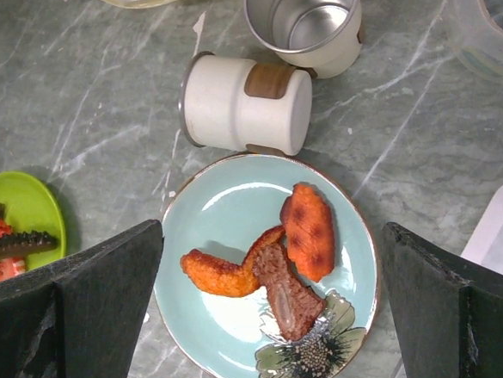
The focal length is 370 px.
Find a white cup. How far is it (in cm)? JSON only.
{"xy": [246, 101], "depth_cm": 26.4}
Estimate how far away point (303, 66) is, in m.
0.279
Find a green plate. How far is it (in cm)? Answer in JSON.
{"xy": [15, 189], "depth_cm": 41.2}
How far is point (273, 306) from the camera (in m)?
0.302
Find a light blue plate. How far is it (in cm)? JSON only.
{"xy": [223, 209], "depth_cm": 33.1}
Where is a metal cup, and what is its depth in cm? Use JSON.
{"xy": [301, 9], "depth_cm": 30.4}
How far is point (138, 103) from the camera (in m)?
0.375
